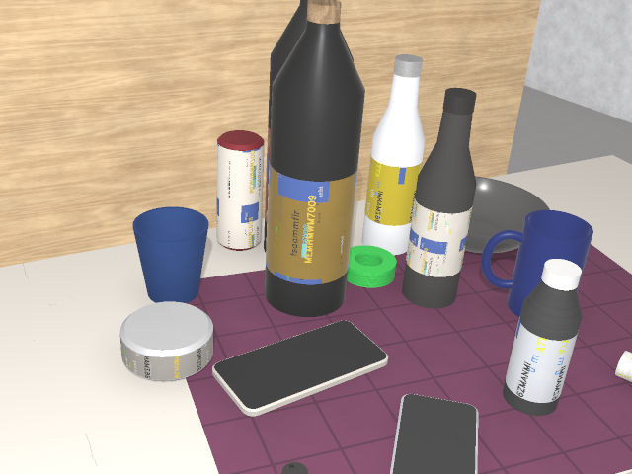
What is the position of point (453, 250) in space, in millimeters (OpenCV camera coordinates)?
(142, 14, 793)

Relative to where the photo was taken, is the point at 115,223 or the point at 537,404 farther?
the point at 115,223

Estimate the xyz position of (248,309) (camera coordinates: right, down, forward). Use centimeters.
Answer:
(-7.1, 7.6, 80.2)

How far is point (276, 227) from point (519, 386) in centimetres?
27.5

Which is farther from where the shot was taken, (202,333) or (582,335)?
(582,335)

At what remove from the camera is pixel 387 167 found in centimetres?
86.8

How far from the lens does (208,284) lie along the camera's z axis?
33.00 inches

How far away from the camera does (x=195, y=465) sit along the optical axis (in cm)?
60.8

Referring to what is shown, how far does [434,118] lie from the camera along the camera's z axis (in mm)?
1358

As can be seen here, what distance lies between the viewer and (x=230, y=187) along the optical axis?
86.5 cm

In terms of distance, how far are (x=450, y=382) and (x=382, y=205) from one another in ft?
0.818

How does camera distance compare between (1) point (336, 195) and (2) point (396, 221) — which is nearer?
(1) point (336, 195)

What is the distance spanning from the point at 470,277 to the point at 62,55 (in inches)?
23.54

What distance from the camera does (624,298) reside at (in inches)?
34.16

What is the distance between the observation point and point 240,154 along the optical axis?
84.4cm

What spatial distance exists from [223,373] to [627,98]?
3531mm

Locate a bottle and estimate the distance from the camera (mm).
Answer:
[395,162], 862 mm

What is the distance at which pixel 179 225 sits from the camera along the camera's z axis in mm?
819
